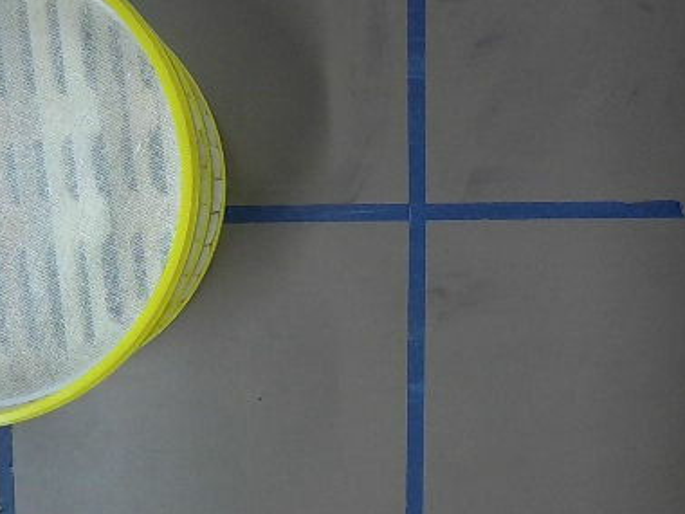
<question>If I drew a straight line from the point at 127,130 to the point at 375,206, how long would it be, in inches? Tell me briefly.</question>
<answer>The estimated distance from the point at 375,206 to the point at 127,130 is 6.2 in.</answer>
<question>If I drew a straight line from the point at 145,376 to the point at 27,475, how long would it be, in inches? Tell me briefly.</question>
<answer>The estimated distance from the point at 27,475 to the point at 145,376 is 3.7 in.</answer>
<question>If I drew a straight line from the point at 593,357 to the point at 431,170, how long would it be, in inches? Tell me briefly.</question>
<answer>The estimated distance from the point at 431,170 to the point at 593,357 is 5.8 in.</answer>
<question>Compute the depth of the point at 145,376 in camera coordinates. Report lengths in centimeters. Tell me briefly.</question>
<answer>The depth of the point at 145,376 is 48.6 cm.</answer>
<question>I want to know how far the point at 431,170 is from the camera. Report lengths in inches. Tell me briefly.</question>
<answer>The distance between the lens and the point at 431,170 is 19.0 in.</answer>
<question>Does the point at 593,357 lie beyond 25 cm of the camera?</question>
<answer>yes</answer>
